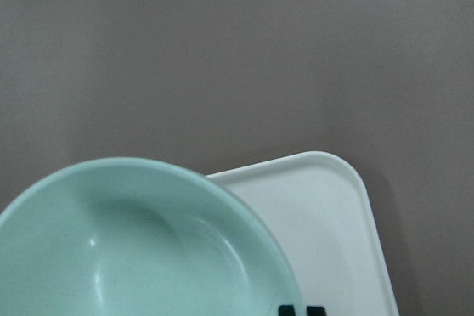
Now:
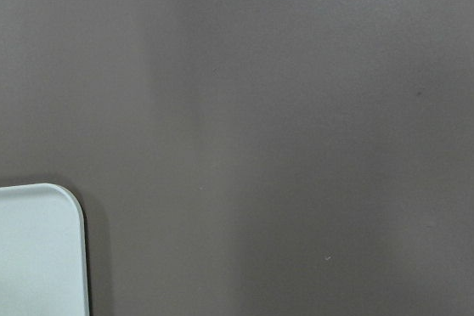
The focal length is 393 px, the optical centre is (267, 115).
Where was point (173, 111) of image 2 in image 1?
[460, 42]
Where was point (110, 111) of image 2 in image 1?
[369, 56]
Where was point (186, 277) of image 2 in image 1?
out of view
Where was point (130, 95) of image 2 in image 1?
[394, 32]
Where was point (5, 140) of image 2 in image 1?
[229, 113]
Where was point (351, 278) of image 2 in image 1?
out of view
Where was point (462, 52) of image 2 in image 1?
out of view
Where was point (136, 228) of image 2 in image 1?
[434, 192]
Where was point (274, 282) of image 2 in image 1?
out of view
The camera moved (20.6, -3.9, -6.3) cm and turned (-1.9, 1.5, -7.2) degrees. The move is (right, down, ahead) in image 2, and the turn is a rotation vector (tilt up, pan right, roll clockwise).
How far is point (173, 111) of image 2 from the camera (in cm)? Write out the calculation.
Match in image 1: (460, 42)
Lens distortion: small
With the camera's turn undone = (460, 42) rotated by (1.9, -1.5, 7.2) degrees = (457, 54)
Disparity in x = 457 - 173 = 284 px
Pixels from centre = 457 - 267 = 190 px
Depth = (focal length * move right - pixels from centre * move ahead) / disparity = (393 * 20.6 - 190 * (-6.3)) / 284 = (8095.8 - (-1197)) / 284 = 9292.8 / 284 = 32.7 cm
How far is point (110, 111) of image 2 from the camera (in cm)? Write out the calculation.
Match in image 1: (369, 56)
Lens distortion: small
With the camera's turn undone = (369, 56) rotated by (1.9, -1.5, 7.2) degrees = (366, 56)
Disparity in x = 366 - 110 = 256 px
Pixels from centre = 366 - 267 = 99 px
Depth = (focal length * move right - pixels from centre * move ahead) / disparity = (393 * 20.6 - 99 * (-6.3)) / 256 = (8095.8 - (-623.7)) / 256 = 8719.5 / 256 = 34.1 cm
